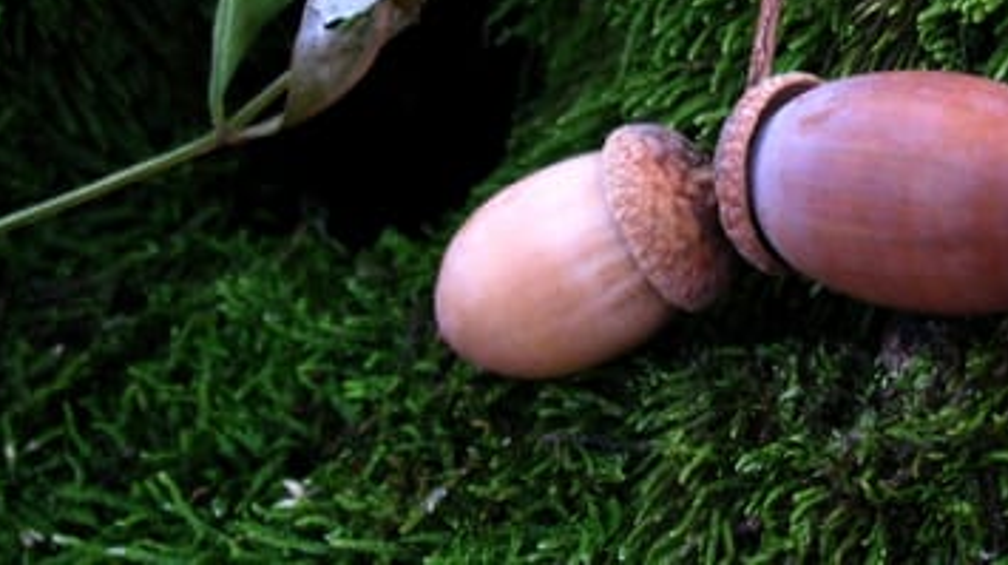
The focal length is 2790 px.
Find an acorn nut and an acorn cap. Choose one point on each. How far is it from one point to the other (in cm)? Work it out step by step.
Acorn nut: at (910, 188), depth ≈ 19.4 cm
Acorn cap: at (739, 166), depth ≈ 20.5 cm
Difference across the image ≈ 1.1 cm
Depth difference = 20.5 - 19.4 = 1.1 cm
Straight-line distance = √(difference across the image² + depth difference²) = √(1.1² + 1.1²) = 1.6 cm
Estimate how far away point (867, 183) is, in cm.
19.5
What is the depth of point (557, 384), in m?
0.219
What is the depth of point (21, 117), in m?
0.256
